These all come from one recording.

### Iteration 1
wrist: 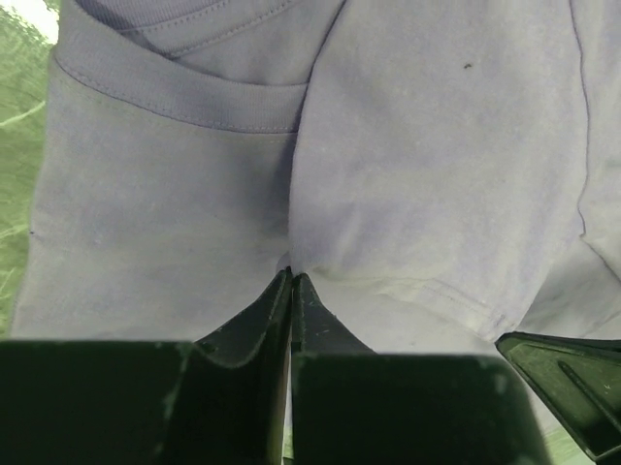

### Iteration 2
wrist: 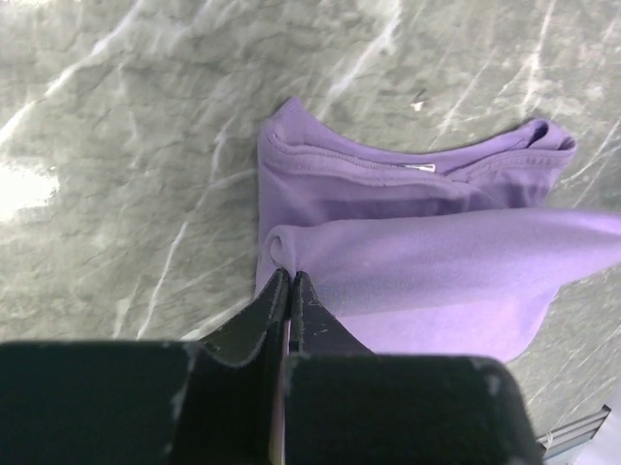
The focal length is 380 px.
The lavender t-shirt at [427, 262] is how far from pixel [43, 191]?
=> around 175 millimeters
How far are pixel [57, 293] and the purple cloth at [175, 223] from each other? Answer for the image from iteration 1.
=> around 59 millimeters
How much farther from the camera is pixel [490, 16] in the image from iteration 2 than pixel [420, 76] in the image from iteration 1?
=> 48 millimeters
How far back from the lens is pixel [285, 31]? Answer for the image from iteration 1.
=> around 135 millimeters
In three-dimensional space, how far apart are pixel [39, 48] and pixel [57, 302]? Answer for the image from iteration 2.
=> around 108 millimeters
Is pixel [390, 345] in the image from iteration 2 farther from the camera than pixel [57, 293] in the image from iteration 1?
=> yes
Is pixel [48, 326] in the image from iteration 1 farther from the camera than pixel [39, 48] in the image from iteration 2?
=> yes
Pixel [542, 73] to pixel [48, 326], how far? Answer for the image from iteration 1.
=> around 256 millimeters
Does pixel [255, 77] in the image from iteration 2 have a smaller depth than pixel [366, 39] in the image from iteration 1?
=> no
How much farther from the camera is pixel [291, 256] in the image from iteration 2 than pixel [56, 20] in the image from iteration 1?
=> 54 millimeters
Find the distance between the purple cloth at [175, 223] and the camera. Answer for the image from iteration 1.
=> around 162 millimeters
